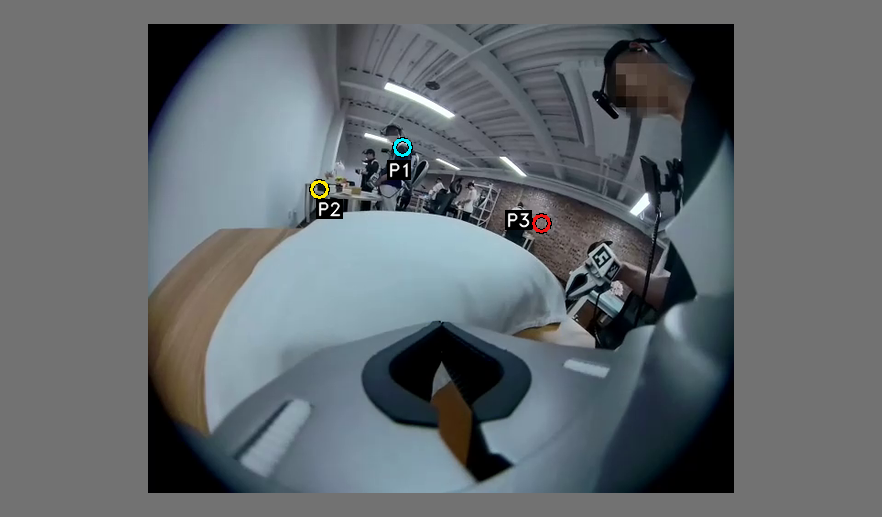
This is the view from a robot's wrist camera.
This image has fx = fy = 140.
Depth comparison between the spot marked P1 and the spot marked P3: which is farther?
The spot marked P3.

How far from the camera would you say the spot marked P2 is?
4.0 feet.

